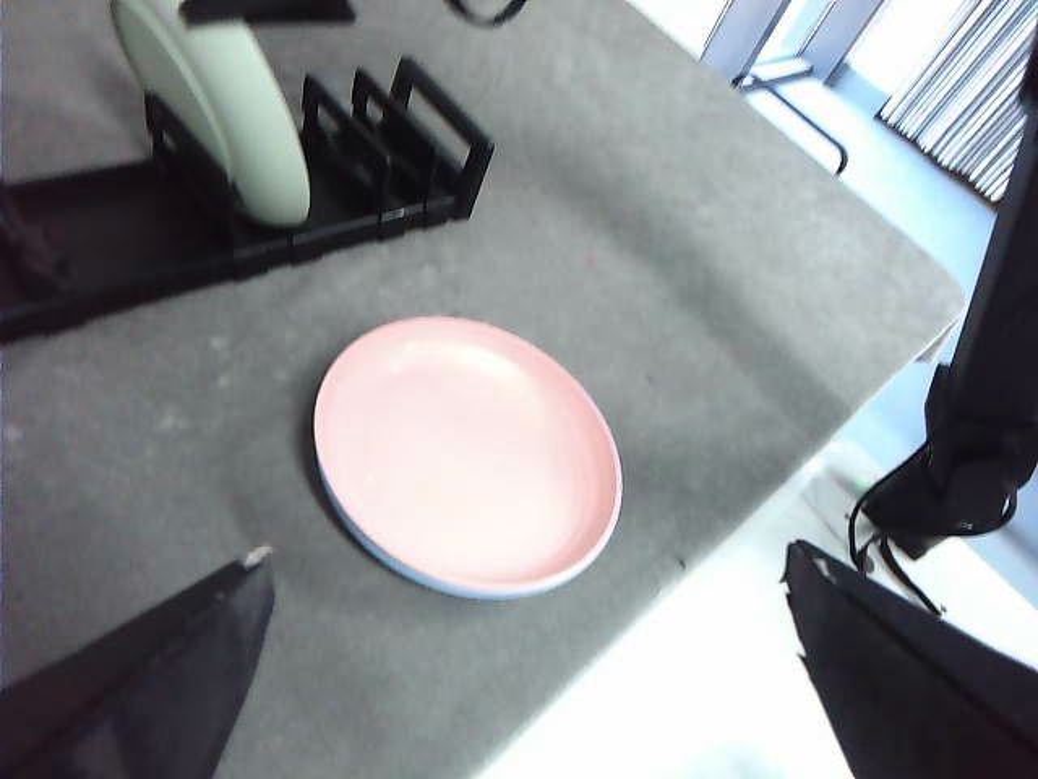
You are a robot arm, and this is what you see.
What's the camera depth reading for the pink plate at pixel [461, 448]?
48.7 cm
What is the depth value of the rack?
55.8 cm
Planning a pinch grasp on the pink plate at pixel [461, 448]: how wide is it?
19.9 cm
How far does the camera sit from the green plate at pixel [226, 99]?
38.5 cm
